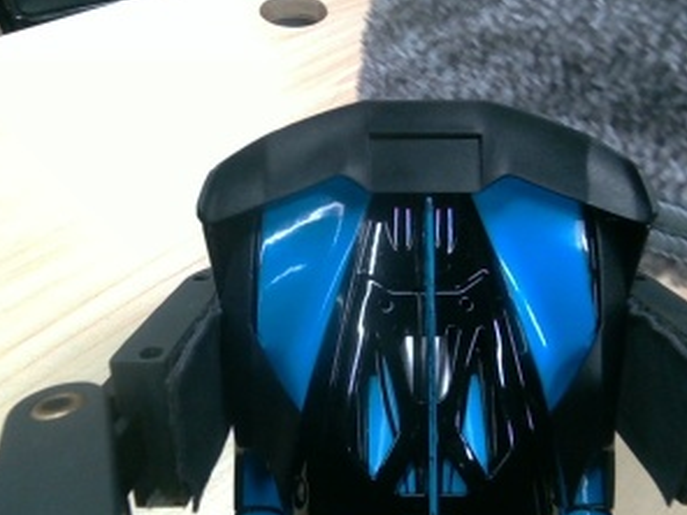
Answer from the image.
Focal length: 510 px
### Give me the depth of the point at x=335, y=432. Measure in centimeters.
7.3

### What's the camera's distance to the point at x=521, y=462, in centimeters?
7.1

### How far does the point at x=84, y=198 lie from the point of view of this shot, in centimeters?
25.1

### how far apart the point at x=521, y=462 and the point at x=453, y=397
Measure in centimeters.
1.4

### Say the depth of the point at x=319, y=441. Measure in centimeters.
7.3

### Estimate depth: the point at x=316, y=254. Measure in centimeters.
7.4

